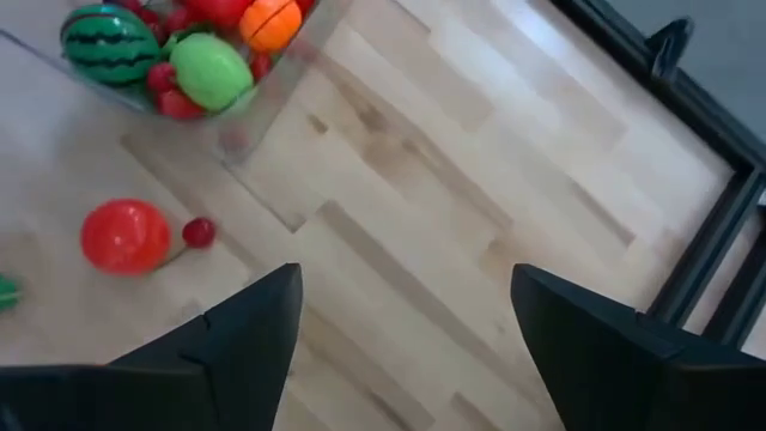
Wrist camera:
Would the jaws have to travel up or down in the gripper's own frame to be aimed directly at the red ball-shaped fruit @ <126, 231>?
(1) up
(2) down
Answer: 2
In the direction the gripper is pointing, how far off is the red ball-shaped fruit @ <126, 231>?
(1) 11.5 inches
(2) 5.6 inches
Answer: 2
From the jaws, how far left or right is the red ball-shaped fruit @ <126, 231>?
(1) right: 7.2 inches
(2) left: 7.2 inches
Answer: 2
